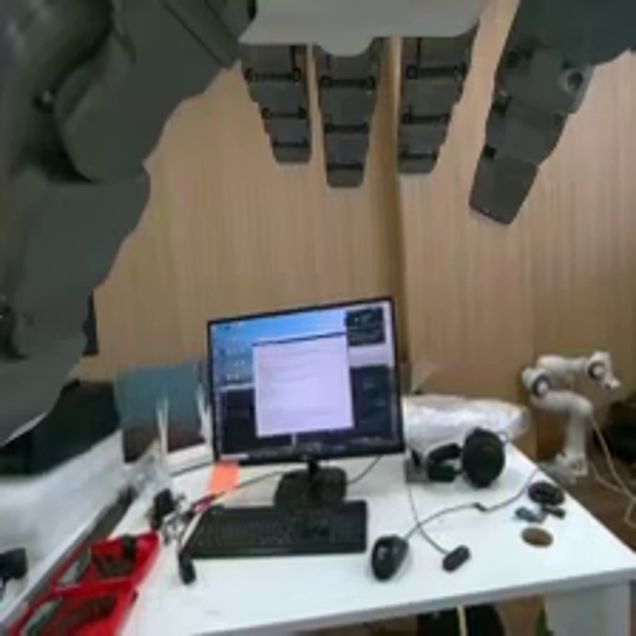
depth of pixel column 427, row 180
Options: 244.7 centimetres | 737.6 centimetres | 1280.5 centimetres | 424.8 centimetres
244.7 centimetres

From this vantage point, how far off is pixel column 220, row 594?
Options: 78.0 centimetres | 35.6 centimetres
78.0 centimetres

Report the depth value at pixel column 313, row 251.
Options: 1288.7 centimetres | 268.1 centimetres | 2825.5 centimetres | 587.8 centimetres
268.1 centimetres

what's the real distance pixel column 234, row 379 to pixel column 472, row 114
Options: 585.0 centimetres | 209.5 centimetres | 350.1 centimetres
209.5 centimetres

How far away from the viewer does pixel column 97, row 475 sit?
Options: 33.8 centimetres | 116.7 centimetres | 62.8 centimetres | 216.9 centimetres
116.7 centimetres

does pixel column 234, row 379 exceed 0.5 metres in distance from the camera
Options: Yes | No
Yes

